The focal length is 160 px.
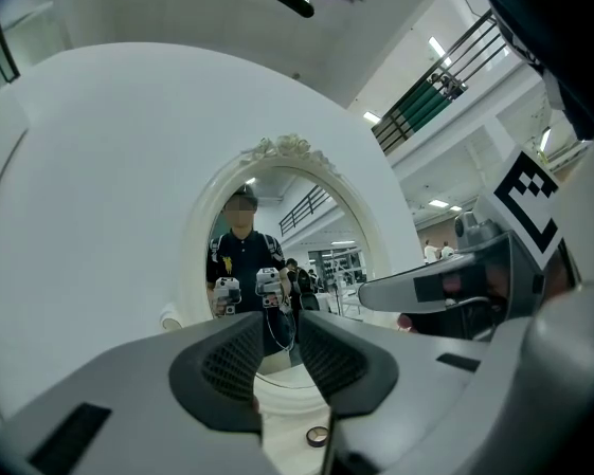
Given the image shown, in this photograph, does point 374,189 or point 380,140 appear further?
point 380,140

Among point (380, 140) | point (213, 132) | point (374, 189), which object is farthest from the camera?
point (380, 140)

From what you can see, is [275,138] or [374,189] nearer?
[275,138]

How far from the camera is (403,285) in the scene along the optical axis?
102 mm

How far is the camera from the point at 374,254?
0.479 m

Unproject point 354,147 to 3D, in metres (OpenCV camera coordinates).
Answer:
(0.278, -0.422, 0.682)

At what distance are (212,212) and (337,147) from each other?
564 mm

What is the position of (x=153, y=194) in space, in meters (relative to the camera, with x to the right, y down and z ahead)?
(-0.310, -0.094, 0.259)

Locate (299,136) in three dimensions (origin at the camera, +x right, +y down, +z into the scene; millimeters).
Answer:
(11, -294, 420)

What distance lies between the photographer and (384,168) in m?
0.776

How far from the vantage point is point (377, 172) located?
2.323 ft

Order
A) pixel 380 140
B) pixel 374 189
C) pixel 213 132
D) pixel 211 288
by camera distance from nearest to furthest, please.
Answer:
pixel 211 288, pixel 213 132, pixel 374 189, pixel 380 140

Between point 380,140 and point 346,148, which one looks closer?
point 346,148

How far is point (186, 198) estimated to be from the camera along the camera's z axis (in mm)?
284

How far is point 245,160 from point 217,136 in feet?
0.461

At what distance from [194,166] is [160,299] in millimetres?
301

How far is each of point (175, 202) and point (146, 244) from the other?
105 millimetres

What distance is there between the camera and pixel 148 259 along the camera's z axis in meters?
0.226

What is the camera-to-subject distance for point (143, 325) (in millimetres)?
190

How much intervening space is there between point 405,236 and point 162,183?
34.40 inches

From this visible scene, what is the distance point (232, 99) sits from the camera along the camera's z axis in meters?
0.440

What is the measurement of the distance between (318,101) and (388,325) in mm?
1063

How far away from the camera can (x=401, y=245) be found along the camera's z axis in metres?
0.612
